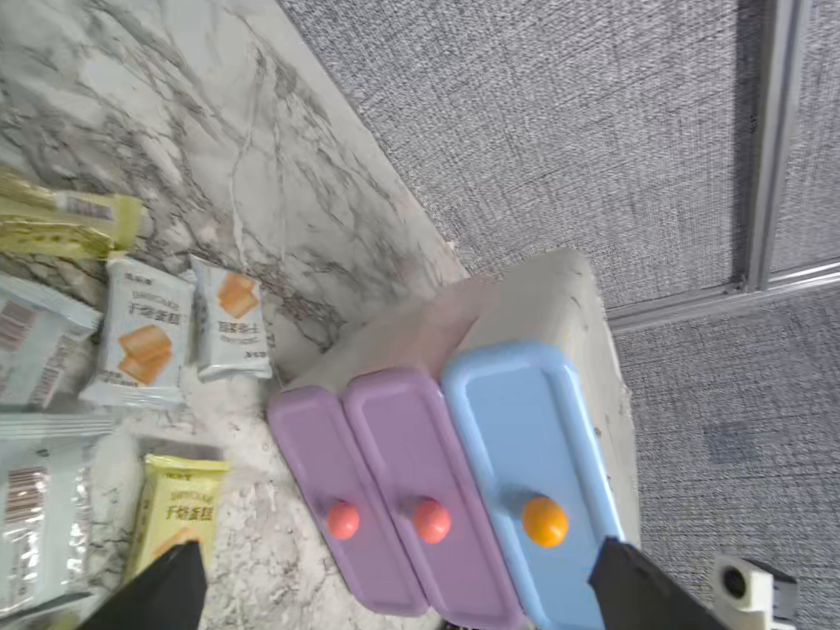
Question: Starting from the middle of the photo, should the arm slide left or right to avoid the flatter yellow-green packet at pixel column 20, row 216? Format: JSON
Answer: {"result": "right"}

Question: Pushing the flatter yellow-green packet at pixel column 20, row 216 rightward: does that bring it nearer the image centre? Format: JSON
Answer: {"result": "yes"}

